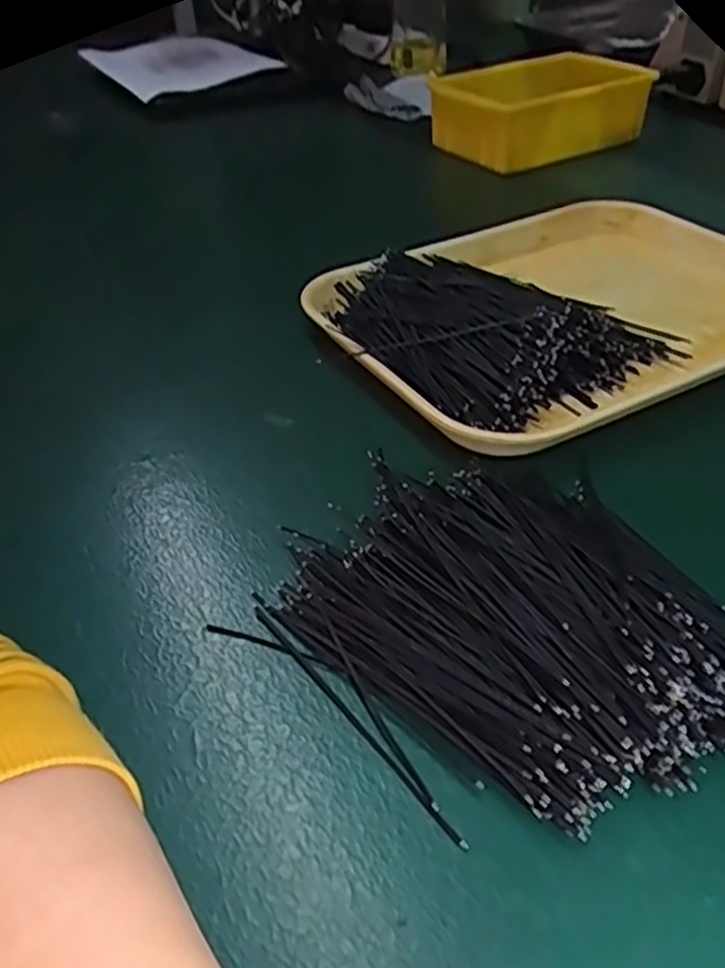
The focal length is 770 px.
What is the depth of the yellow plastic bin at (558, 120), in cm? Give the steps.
Opposite edges: (431, 121), (658, 79)
Real span: about 22.5 cm
Apparent span = sqrt((658 - 431)^2 + (121 - 79)^2) = 231 px
Distance from the camera = focal length * real span / apparent span = 770 * 22.5 / 231 = 75.0 cm
